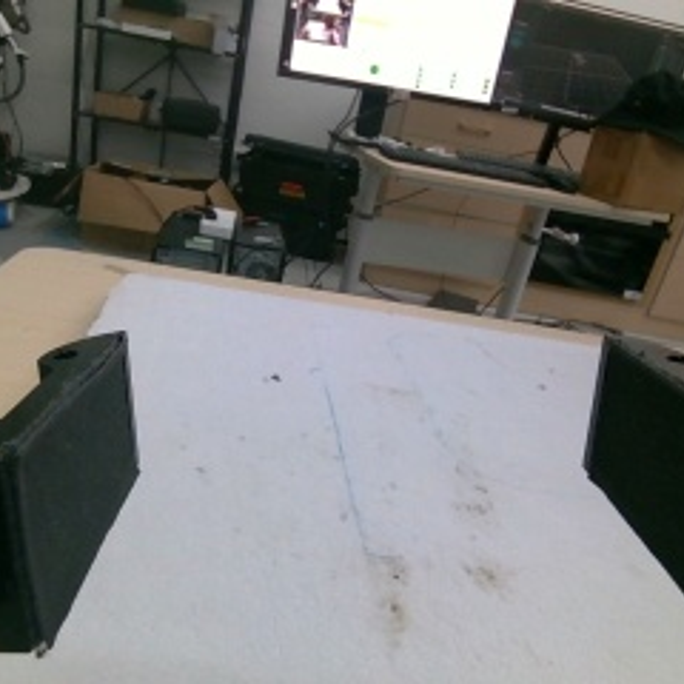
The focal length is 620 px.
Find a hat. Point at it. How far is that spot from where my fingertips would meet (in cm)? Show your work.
Where the fingertips would meet: pixel (355, 383), depth ≈ 11.4 cm
Hat: pixel (656, 109), depth ≈ 148.3 cm
Forward = object depth − fingertip depth = 148.3 − 11.4 = 136.9 cm
Right of the fingertips ≈ 84.6 cm
Down from the fingertips ≈ -56.9 cm
Straight-line distance = √(forward² + right² + down²) = √(136.9² + 84.6² + (-56.9)²) = 170.7 cm
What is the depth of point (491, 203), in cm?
241.1
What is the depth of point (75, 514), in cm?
7.9
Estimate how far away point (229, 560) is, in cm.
20.8
